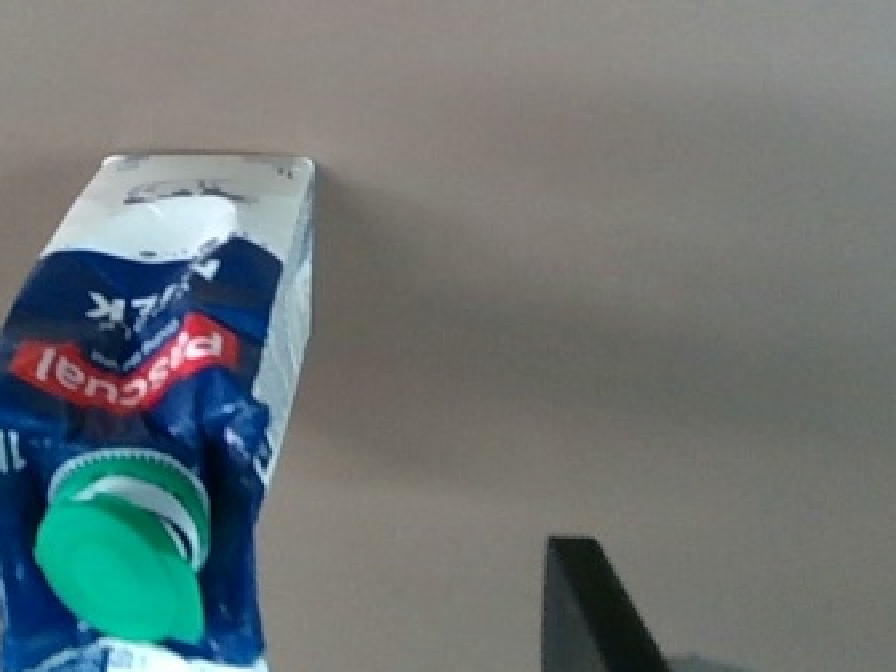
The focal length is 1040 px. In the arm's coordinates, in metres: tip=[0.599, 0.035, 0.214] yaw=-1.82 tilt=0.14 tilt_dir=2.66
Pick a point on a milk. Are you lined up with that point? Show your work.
Milk: pixel (148, 473)
Spot straight below the gripper: (266, 450)
Error right in the picture ≈ -0.021 m
Error up in the picture ≈ 0.001 m
Picture right, in the arm's axes = (cos(yaw), sin(yaw)) = (cos(-1.82), sin(-1.82)) = (-0.247, -0.969)
Picture up, in the arm's axes = (-sin(yaw), cos(yaw)) = (0.969, -0.247)
Move = error right · picture right + error up · picture up = -0.021 · (-0.247, -0.969) + 0.001 · (0.969, -0.247) = (0.006, 0.020) m
Target = tip + move = (0.599, 0.035) + (0.006, 0.020) = (0.605, 0.055) m
Length of the move = √(0.006² + 0.020²) = 0.021 m
Lined up (within 0.02 m)? 0.021 ≥ 0.02, so no
